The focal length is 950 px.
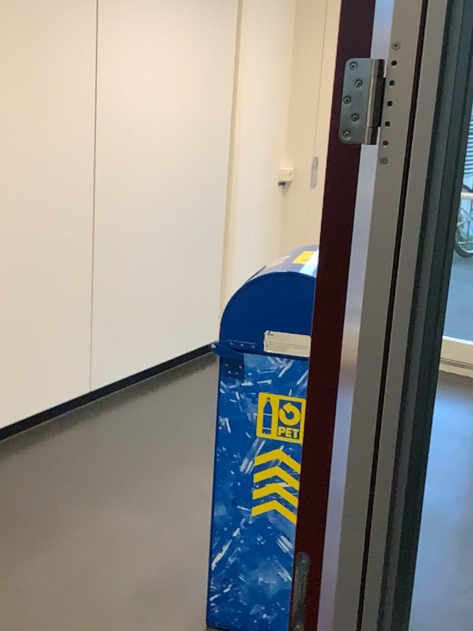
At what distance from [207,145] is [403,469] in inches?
142

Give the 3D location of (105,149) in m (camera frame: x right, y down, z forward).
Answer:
(-0.58, -0.73, 4.13)

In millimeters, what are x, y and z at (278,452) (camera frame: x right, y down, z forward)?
(111, 362, 2536)

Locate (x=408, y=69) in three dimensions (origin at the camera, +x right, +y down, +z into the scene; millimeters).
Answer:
(235, -340, 1322)

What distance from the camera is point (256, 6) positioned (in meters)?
4.87

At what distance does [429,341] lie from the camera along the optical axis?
144cm

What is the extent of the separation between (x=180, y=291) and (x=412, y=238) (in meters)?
3.57

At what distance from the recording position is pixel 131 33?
4.13 metres

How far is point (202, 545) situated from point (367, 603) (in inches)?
67.3

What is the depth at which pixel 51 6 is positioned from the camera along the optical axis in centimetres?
366

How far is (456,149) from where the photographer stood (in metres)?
1.35

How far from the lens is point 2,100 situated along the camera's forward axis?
3.52 metres

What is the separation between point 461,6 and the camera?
1253 mm

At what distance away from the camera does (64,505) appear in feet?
11.2

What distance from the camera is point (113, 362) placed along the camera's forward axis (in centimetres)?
453

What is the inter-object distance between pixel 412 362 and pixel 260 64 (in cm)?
382
